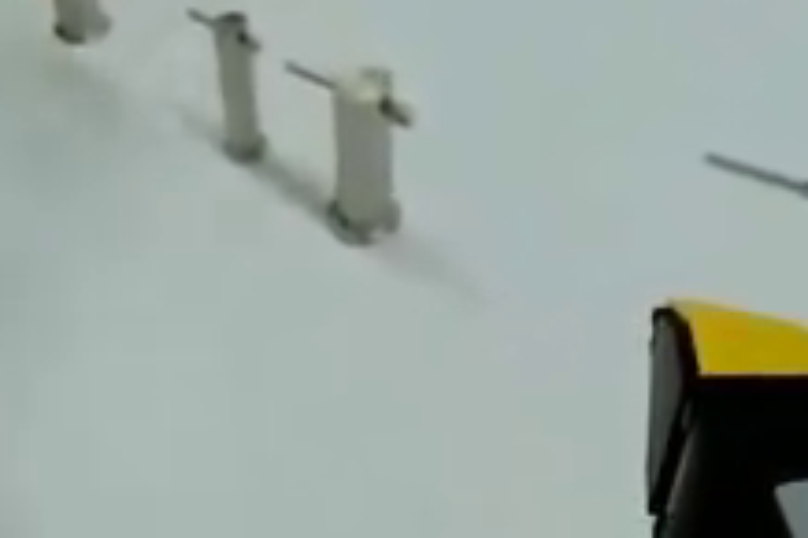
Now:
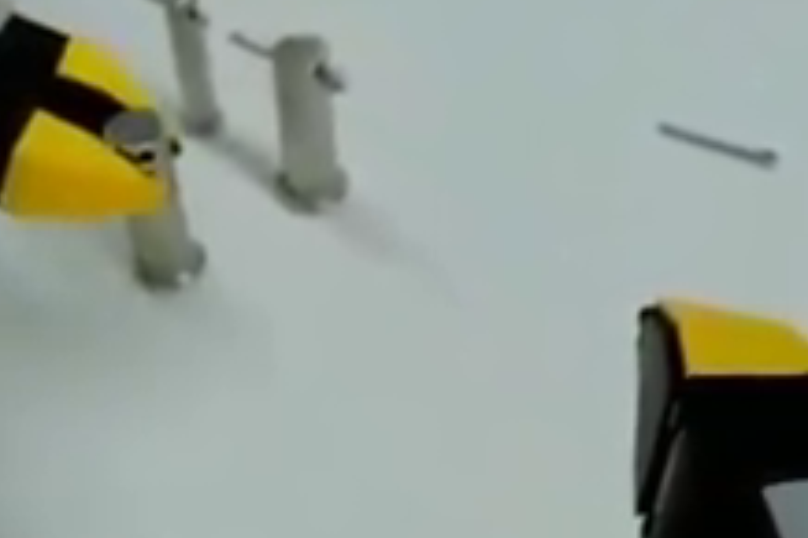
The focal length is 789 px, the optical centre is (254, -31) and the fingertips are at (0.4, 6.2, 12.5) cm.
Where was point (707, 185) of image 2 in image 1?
[747, 212]
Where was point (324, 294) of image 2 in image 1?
[362, 316]
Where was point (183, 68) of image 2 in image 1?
[229, 92]
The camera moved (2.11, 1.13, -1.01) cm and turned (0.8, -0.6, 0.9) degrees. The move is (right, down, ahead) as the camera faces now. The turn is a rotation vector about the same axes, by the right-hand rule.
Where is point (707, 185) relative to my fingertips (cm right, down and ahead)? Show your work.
Same point in image 1: (747, 212)
Lens distortion: too large to triangulate
Depth: about 25.4 cm
Right of the camera: about 17.1 cm
Down from the camera: about 8.2 cm
From the fingertips = (right, down, depth) - fingertips = (17.1, 8.2, 25.4) - (0.4, 6.2, 12.5) = (16.7, 2.0, 12.9) cm
Between the fingers? no
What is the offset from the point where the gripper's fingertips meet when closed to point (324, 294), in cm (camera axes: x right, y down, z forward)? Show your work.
Same point in image 1: (362, 316)
Lens distortion: too large to triangulate
Depth: about 24.2 cm
Right of the camera: about 2.3 cm
Down from the camera: about 10.6 cm
From the fingertips = (right, down, depth) - fingertips = (2.3, 10.6, 24.2) - (0.4, 6.2, 12.5) = (1.9, 4.4, 11.7) cm
Between the fingers? no
